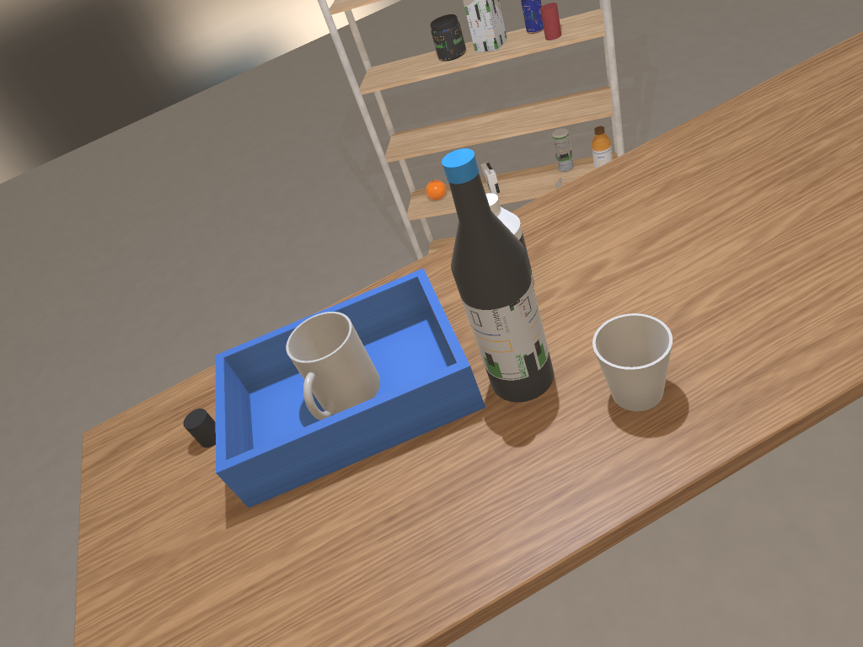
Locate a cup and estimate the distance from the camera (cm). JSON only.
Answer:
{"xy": [633, 350], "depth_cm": 68.3}

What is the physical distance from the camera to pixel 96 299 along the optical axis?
2.873 m

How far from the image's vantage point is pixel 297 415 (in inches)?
31.74

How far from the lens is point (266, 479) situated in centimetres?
70.5

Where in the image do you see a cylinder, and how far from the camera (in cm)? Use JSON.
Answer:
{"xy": [201, 427], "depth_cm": 79.3}

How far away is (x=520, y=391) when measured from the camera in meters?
0.708

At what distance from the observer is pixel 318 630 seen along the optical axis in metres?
0.597

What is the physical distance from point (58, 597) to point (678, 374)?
1.810 m

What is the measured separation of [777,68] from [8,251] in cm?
404.3

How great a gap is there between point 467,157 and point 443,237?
1.886 m

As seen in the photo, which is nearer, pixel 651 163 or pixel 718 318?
pixel 718 318

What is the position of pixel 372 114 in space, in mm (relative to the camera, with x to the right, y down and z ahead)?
(-331, -1166, 3475)

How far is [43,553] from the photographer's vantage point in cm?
185.8

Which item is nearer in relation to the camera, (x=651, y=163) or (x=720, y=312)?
(x=720, y=312)

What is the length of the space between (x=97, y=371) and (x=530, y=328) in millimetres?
2299

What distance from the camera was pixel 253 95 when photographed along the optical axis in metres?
4.285

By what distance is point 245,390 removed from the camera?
85.2cm

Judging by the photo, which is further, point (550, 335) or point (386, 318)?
point (386, 318)

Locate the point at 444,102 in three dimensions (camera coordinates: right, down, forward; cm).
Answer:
(6.9, -117.4, 331.0)
